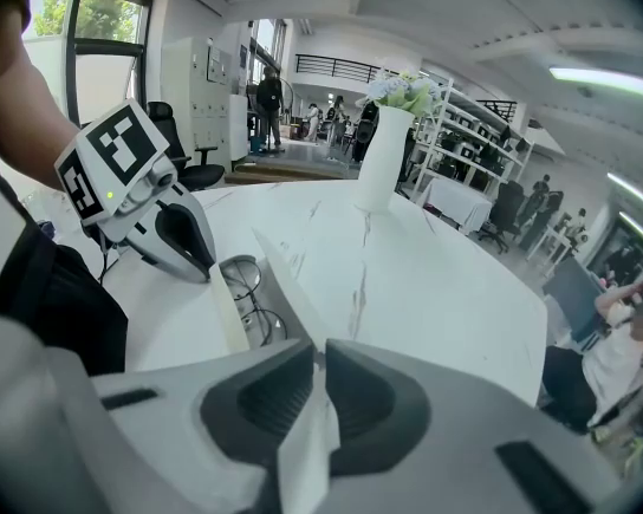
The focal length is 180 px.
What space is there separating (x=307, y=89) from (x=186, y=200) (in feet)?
20.71

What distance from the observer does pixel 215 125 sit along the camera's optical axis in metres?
1.75

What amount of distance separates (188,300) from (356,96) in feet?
21.12

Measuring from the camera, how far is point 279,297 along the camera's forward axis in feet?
0.63

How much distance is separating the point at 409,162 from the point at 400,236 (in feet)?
8.80

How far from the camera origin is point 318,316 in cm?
19.3

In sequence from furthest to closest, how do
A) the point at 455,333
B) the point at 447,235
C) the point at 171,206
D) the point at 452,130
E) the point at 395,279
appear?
1. the point at 452,130
2. the point at 447,235
3. the point at 395,279
4. the point at 455,333
5. the point at 171,206

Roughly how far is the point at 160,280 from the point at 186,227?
8.2 cm

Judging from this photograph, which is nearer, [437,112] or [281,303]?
[281,303]

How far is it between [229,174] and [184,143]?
3.379 feet

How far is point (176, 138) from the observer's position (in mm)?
1225

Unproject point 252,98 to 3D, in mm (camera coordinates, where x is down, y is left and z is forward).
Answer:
(-3298, 1443, 2819)

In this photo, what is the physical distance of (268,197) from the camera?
16.14 inches

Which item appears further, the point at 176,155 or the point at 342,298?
the point at 176,155

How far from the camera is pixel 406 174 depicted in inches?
94.15

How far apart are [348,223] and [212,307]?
0.29 meters

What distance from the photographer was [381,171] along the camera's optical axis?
0.36 m

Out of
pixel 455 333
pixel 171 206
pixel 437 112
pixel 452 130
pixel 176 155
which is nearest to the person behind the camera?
pixel 171 206

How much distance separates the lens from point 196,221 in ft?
0.62

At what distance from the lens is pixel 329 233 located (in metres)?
0.33

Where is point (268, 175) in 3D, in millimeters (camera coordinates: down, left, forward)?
(-1291, 834, 2609)

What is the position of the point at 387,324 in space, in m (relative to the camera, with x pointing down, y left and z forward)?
(0.080, -0.077, 0.197)

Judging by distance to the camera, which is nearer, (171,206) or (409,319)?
(171,206)
